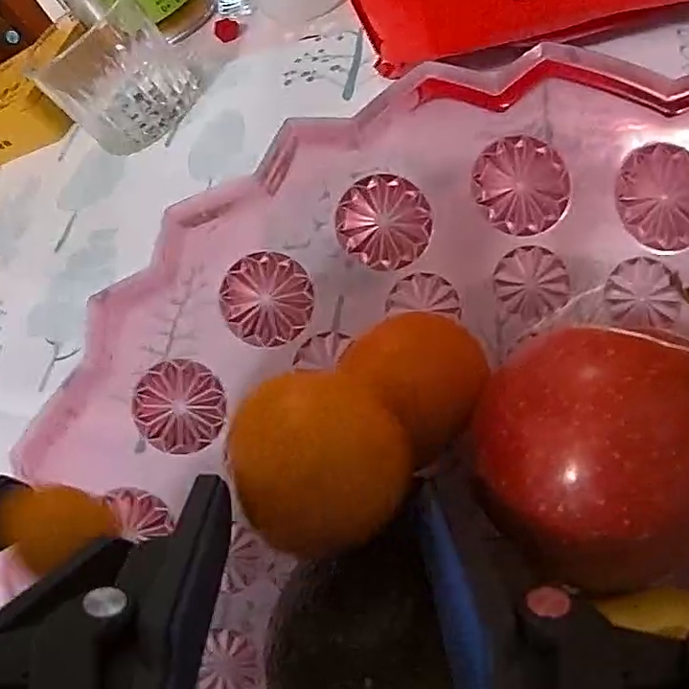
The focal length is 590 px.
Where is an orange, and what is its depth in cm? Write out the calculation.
Position in the image: (318, 454)
Opposite edges: (248, 396), (380, 528)
Span in the image = √((380 − 248)² + (528 − 396)²) = 187 px
Physical span ≈ 4.0 cm
Depth = focal length × physical span ÷ span in the image = 590 × 4.0 ÷ 187 = 12.6 cm
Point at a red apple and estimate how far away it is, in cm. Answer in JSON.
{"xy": [610, 441], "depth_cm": 10.1}
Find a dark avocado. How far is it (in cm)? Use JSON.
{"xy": [360, 687], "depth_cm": 10.8}
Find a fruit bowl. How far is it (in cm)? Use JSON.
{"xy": [489, 198], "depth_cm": 16.7}
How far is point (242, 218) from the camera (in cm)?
17.8
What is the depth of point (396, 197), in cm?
17.4
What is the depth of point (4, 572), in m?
0.142
